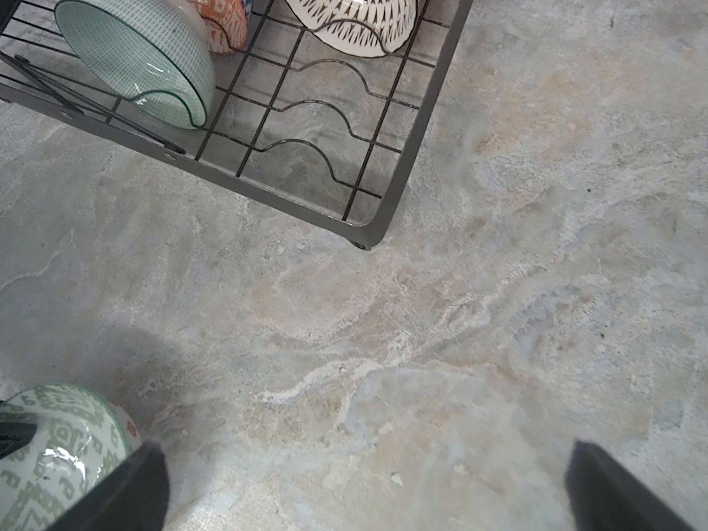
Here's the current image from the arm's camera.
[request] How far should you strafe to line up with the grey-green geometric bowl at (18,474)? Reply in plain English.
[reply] Measured left/right from the fingertips, the grey-green geometric bowl at (18,474) sits 22.3cm to the left.
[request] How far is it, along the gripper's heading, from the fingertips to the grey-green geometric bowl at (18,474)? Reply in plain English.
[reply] In the pointing direction, the distance still to close between the jaws and the grey-green geometric bowl at (18,474) is 11.7cm.
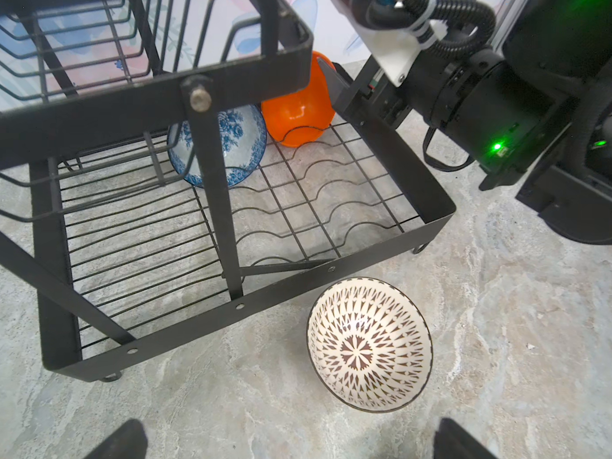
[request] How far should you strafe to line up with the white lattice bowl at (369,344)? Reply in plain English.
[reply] Measured left/right from the fingertips, the white lattice bowl at (369,344) sits 8.6cm to the right.
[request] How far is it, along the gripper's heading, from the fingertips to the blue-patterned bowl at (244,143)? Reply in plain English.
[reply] In the pointing direction, the distance still to close between the jaws and the blue-patterned bowl at (244,143) is 35.6cm.
